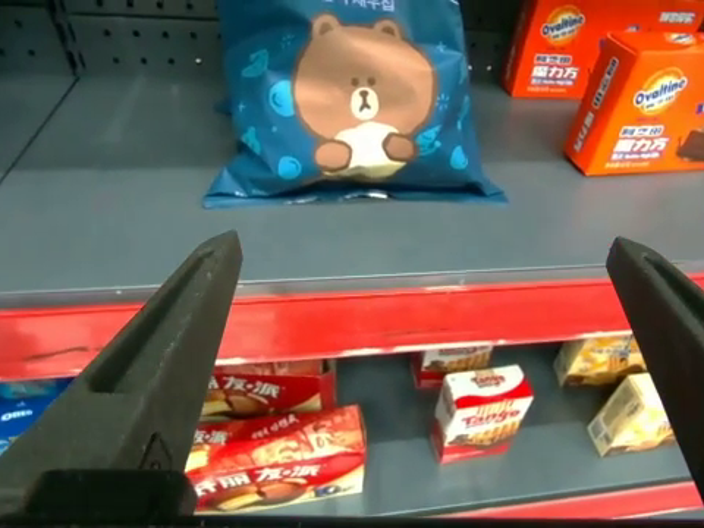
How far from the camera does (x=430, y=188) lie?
1.212 feet

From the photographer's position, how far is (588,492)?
24.15 inches

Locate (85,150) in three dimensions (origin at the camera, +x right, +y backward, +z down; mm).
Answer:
(-201, -387, -87)

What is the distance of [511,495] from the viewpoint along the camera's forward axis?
0.61 m

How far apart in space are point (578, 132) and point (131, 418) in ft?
1.35

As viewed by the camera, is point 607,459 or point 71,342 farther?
point 607,459

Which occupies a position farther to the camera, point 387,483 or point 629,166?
point 387,483

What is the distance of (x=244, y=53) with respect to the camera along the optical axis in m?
0.31

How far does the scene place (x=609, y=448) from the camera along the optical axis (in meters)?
0.63

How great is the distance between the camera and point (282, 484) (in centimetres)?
55.9

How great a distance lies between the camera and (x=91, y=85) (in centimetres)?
46.5

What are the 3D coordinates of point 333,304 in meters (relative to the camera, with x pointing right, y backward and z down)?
(-0.010, -0.303, 0.025)

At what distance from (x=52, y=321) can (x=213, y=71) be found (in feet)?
0.99

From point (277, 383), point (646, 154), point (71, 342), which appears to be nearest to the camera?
point (71, 342)

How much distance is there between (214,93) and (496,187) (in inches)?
10.99

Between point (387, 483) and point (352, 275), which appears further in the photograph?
point (387, 483)

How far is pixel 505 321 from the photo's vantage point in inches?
12.85

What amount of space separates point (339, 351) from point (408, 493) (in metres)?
0.39

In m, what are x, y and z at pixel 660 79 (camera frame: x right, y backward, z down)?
(0.228, -0.337, -0.136)

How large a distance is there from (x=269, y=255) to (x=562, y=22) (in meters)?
0.37

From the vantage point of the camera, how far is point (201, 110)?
442mm

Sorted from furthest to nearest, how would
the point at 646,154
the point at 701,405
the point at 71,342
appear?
1. the point at 646,154
2. the point at 71,342
3. the point at 701,405

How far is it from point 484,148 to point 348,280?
0.20m
